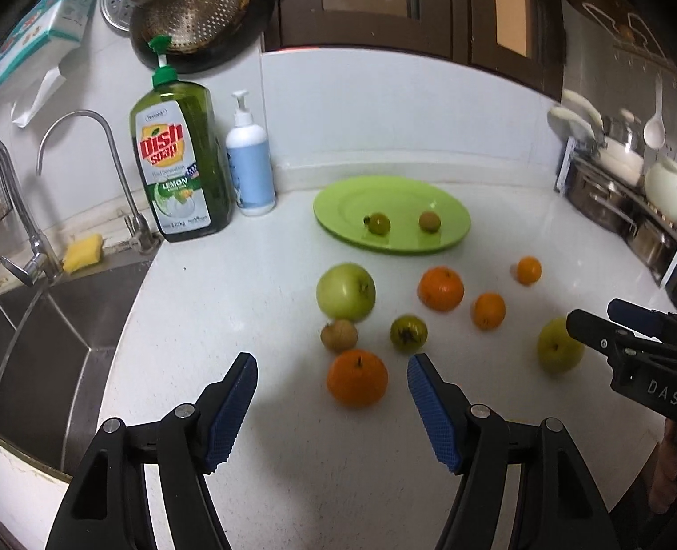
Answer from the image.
The straight-line distance between the small brown fruit located at [429, 221] and the white pump bottle located at [249, 162] is 24.7 cm.
The camera sees the dish soap bottle located at [180, 162] at a depth of 27.3 cm.
Comparing the green apple located at [344, 291] and point [100, 308], the smaller distance from the camera belongs to the green apple located at [344, 291].
From the look of it, the green tomato-like fruit located at [408, 333] is 19.6 cm from the camera.
The estimated depth of point [166, 145] from the camera is 25.3 cm.
The camera's distance to the green plate located at [392, 198] comes out to 41.5 cm.
